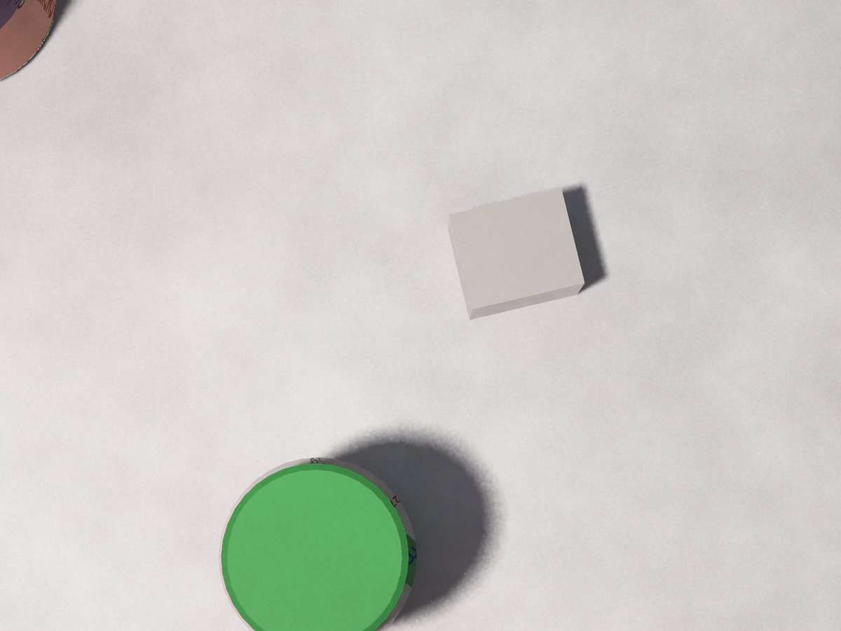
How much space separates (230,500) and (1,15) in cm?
18.3

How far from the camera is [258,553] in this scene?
62.0 cm

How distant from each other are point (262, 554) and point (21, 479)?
144mm

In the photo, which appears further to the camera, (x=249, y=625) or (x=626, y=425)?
(x=626, y=425)

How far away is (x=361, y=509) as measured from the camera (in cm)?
62.1

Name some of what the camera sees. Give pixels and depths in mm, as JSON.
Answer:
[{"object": "block", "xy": [515, 254], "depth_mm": 703}]

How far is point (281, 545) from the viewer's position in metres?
0.620

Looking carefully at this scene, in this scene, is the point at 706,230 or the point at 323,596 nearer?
the point at 323,596

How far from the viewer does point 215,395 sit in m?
0.733

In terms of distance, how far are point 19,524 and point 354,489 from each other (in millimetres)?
161

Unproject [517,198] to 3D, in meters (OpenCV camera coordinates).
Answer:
(0.033, -0.039, 0.705)

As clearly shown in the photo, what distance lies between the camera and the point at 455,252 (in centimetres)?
72.6

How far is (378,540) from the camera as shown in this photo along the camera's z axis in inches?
24.42

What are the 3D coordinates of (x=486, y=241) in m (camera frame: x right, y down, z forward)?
(0.022, -0.025, 0.704)

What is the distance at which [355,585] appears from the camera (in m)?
0.619

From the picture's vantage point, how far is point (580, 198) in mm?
740

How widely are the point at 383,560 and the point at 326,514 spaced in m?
0.021
